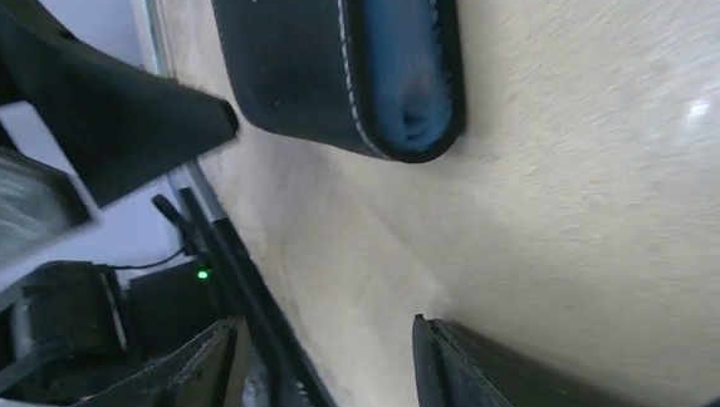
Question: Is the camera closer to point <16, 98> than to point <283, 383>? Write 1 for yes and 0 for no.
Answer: 1

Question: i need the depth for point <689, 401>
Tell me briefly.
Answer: Roughly 9.3 centimeters from the viewpoint.

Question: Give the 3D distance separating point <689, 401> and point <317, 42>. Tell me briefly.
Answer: Estimated: 10.3 centimeters.

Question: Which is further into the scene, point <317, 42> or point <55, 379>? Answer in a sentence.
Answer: My answer is point <55, 379>.

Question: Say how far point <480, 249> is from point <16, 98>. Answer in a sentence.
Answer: The distance is about 18.1 centimeters.

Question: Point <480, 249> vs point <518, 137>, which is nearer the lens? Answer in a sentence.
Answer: Pretty sure it's point <518, 137>.

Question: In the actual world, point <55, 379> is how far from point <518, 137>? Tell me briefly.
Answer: Around 32.6 centimeters, point to point.

